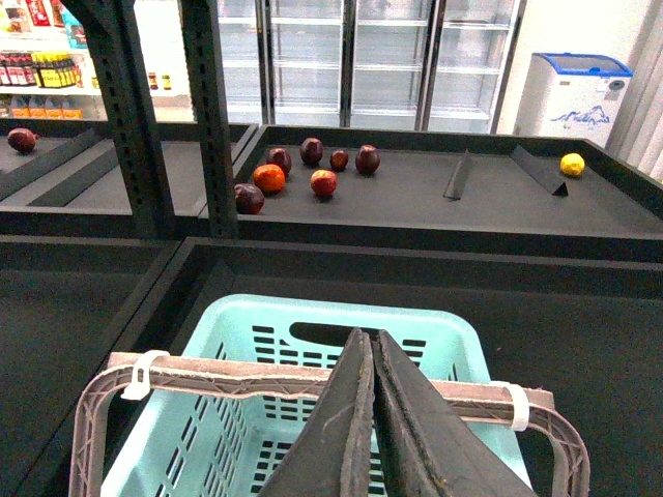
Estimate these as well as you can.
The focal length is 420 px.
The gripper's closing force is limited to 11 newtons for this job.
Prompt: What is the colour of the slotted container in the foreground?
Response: The slotted container is pale mint green.

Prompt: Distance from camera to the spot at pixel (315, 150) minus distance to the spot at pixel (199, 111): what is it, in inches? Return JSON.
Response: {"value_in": 28.3}

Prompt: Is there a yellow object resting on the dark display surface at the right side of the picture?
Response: Yes, a small yellow object rests on the dark surface at the right.

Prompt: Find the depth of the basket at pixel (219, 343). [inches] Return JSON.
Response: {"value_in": 17.2}

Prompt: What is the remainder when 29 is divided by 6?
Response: The remainder is 5.

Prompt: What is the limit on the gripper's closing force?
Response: 11 newtons

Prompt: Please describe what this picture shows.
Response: The picture shows a store-like setting with a slotted container in the foreground, dark display counters holding several round, fruit-like items, and shelves and a glass-fronted cabinet in the background.

